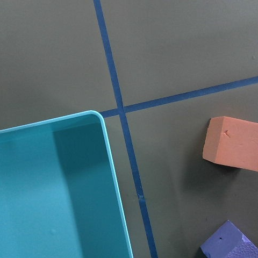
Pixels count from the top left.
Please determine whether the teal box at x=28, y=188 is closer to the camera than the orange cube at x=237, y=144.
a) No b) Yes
a)
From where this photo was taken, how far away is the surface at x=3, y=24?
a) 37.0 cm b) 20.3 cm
a)
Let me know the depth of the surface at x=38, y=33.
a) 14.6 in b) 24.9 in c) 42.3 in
a)
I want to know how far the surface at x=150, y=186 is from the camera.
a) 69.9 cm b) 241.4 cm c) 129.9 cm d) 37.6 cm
d)
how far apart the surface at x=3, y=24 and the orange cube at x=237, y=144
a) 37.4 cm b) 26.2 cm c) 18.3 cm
a)
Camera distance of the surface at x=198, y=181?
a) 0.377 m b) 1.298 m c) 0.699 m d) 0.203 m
a)
